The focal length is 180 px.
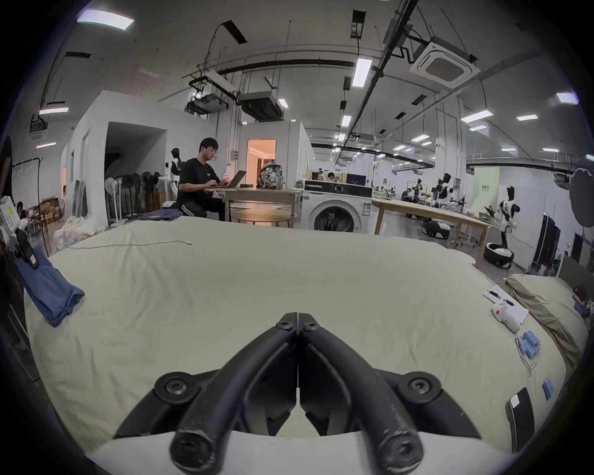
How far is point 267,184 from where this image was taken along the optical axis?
1661 mm

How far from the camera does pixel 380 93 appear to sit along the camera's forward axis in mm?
5136

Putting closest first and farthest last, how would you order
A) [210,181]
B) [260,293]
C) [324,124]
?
1. [260,293]
2. [210,181]
3. [324,124]

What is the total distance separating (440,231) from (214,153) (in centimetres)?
451.2

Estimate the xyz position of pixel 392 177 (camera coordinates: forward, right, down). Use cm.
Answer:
(689.4, 431.6, -268.5)

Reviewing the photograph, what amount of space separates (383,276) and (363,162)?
26.478 feet

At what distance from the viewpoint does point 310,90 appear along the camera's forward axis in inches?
229.44

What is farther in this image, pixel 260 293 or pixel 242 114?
pixel 242 114

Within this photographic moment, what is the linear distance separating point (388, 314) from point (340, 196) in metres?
1.178

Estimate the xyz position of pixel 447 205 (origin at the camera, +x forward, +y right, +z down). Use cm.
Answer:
(302.4, 344.1, -72.7)

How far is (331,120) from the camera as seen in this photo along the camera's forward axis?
23.482 feet

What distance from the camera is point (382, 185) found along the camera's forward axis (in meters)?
7.139

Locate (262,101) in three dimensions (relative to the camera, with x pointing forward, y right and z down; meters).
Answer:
(4.254, -1.049, -4.127)

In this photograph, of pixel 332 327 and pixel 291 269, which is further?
pixel 291 269

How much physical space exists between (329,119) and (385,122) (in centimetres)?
284.3

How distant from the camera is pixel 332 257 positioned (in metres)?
0.635

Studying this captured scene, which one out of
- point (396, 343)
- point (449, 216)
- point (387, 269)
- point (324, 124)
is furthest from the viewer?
point (324, 124)

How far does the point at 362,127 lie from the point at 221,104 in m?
6.512

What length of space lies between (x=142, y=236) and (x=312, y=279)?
793 millimetres

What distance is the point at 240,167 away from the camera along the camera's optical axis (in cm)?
626.1

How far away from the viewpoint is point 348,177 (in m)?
7.232

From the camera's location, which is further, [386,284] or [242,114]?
[242,114]

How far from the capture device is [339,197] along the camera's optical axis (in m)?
1.399
